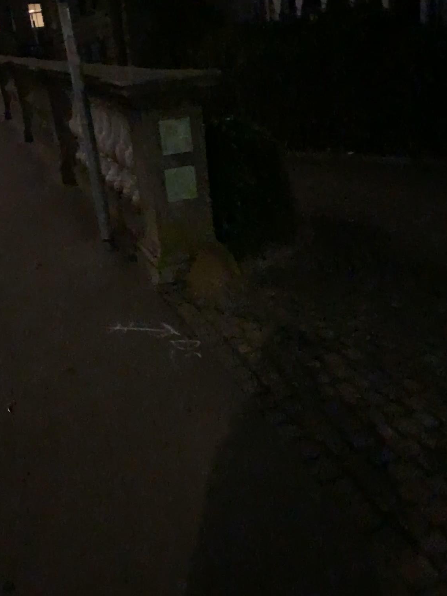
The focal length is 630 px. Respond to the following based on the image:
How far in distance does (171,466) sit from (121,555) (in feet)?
1.25

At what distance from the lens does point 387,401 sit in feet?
7.72

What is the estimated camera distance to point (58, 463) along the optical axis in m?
2.12

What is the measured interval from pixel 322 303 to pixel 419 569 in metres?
1.83

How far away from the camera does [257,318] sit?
308 cm

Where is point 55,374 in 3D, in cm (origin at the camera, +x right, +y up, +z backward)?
(-72, -33, -268)

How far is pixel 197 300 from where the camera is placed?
3.27 metres

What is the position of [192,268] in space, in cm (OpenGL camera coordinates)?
(-17, 16, -343)

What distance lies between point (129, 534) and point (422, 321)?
191 cm

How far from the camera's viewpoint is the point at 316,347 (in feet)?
9.14

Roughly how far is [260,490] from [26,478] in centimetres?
78

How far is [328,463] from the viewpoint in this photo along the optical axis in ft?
6.63

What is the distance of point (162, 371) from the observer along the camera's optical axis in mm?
2626

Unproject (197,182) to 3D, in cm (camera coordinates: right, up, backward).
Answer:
(-14, 63, -340)

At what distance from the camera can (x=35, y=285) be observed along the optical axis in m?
3.65

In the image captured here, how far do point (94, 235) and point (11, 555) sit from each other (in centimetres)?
289

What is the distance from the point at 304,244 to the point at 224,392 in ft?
7.44

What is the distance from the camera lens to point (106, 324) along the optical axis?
10.1ft
